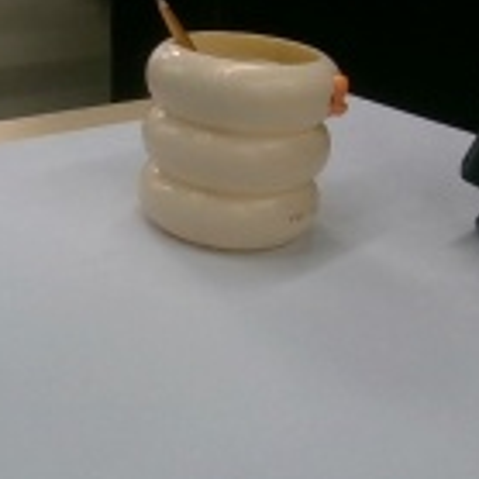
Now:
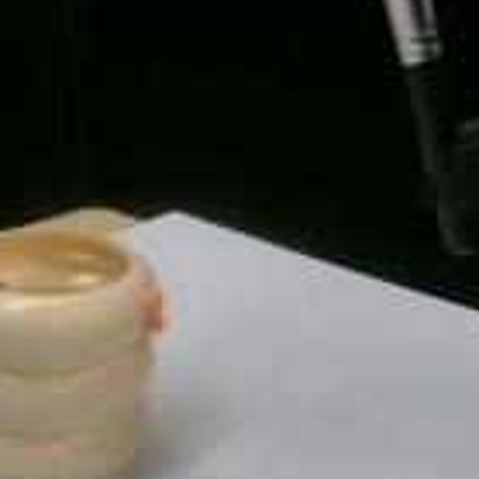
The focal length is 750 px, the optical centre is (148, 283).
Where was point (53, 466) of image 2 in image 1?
[240, 223]
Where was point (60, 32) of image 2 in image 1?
out of view
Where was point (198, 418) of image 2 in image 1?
[357, 221]
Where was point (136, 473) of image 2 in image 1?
[304, 249]
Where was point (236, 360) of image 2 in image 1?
[390, 188]
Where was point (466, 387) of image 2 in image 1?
out of view
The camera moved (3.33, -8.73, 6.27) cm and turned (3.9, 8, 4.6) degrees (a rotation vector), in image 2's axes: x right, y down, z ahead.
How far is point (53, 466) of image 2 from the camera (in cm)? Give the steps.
Same point in image 1: (240, 223)
Lens distortion: small
With the camera's turn undone = (240, 223) rotated by (-3.9, -8, -4.6) degrees = (132, 272)
Shift in y = 272 - 466 = -194 px
Pixels from centre = 272 - 283 = -11 px
Depth = (focal length × move down - pixels from centre × move ahead) / shift = (750 × (-8.73) - (-11) × 6.27) / (-194) = (-6547.5 - (-68.97)) / (-194) = -6478.53 / (-194) = 33.4 cm
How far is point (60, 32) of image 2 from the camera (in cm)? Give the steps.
Same point in image 1: out of view, so can't triangulate
Depth ≈ 157.4 cm
